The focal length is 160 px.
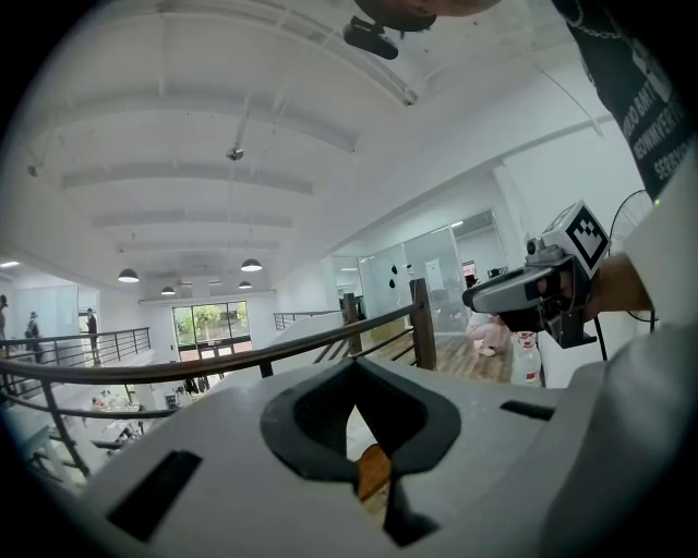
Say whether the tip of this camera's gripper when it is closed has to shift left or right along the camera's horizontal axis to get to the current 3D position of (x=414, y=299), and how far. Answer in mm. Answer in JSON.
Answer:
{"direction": "right", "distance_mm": 762}

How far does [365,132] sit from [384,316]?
290.0 centimetres

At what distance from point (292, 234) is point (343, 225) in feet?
8.289

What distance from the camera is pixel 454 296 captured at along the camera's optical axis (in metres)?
3.328

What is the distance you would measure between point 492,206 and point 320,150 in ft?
11.478

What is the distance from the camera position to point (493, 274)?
16.823 feet

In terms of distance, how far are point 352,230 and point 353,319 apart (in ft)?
5.300

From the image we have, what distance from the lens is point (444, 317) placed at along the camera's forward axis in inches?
138.94

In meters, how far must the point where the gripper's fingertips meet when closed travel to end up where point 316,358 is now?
2.559

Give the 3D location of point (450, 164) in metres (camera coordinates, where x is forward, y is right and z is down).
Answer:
(1.395, 1.070, -1.213)

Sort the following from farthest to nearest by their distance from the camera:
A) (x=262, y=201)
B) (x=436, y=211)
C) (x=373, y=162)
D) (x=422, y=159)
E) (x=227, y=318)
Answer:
(x=227, y=318)
(x=262, y=201)
(x=436, y=211)
(x=373, y=162)
(x=422, y=159)

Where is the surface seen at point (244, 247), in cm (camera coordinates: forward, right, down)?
(501.5, -360.7, -100.2)

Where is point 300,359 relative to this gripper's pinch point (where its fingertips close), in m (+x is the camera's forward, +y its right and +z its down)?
(2.031, -0.720, 1.110)

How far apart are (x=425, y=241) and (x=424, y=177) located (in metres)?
2.323

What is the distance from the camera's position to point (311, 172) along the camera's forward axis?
3106 mm

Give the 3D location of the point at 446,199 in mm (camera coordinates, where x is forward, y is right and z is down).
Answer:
(2264, 1522, -1231)

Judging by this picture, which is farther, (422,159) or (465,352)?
(465,352)

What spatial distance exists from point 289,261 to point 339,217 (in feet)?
9.031

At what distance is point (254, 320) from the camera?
644.1 cm

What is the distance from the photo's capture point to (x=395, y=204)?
2.002m

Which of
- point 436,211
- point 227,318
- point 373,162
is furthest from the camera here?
point 227,318

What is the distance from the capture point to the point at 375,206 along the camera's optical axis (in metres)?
2.253

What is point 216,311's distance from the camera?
18.863 feet

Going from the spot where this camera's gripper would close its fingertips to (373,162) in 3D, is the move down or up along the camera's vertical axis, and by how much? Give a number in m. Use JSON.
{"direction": "up", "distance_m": 1.800}

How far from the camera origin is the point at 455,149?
4.330 feet

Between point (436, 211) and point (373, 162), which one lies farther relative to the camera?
point (436, 211)

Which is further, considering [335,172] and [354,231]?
[335,172]
